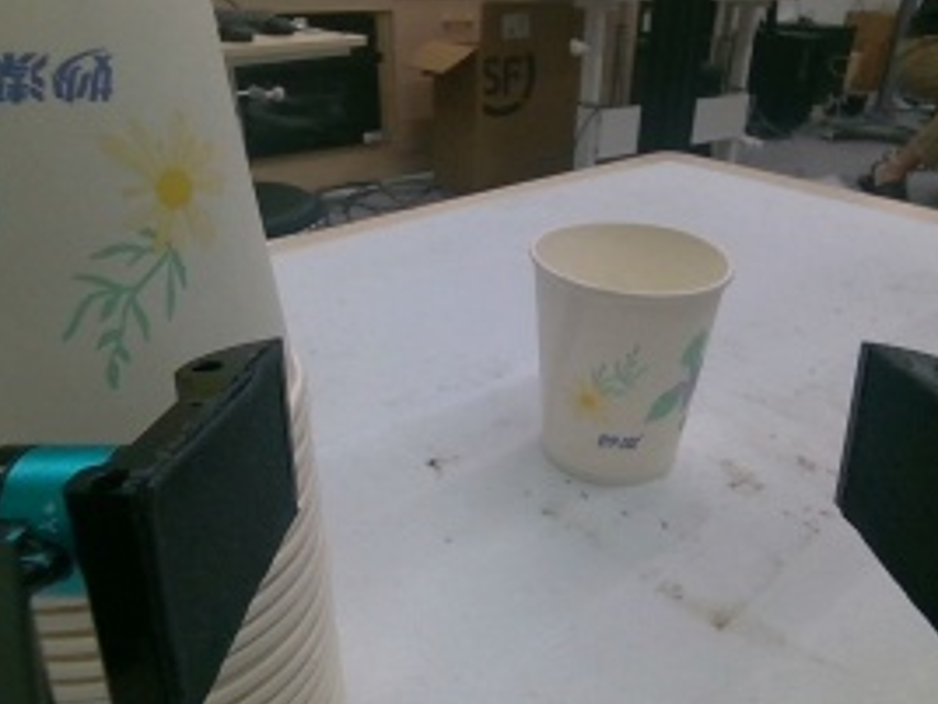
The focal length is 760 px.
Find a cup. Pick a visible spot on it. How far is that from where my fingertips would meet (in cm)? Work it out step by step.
Where the fingertips would meet: at (565, 428), depth ≈ 11.4 cm
Cup: at (610, 422), depth ≈ 26.7 cm
Forward = object depth - fingertip depth = 26.7 - 11.4 = 15.3 cm
Right of the fingertips ≈ 2.9 cm
Down from the fingertips ≈ 0.8 cm
Straight-line distance = sqrt(forward^2 + right^2 + down^2) = sqrt(15.3^2 + 2.9^2 + 0.8^2) = 15.6 cm
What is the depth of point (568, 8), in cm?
260.8
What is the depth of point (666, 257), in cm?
29.1
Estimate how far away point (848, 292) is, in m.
0.46
